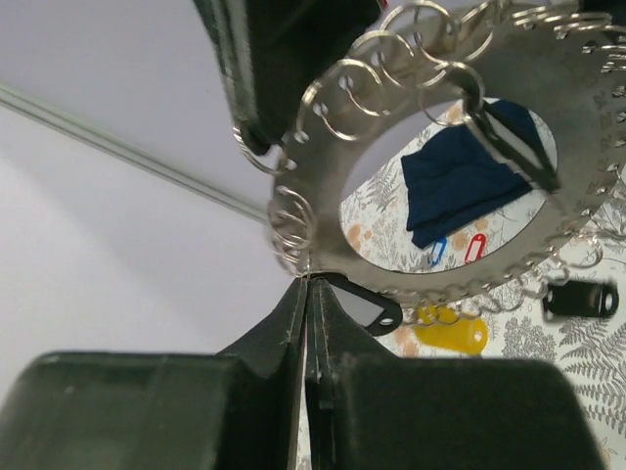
Point 175,217 sits 87.6 centimetres from the camera.
In this image, the depth of point 277,96 is roughly 13.3 centimetres.
Along the camera's viewing axis, point 224,166 is 90.5 centimetres out.
The distance between the lens and point 118,310 is 70.6 centimetres.
